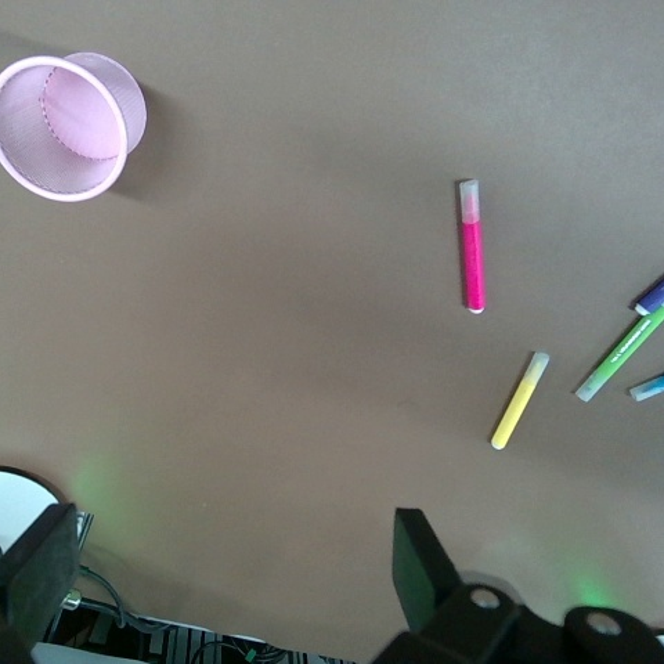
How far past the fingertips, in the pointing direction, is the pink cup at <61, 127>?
28.5 centimeters

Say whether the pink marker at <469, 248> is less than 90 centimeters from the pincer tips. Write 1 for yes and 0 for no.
1

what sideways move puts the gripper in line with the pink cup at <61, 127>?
15.8 centimeters left

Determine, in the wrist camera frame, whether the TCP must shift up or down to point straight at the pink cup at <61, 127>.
up

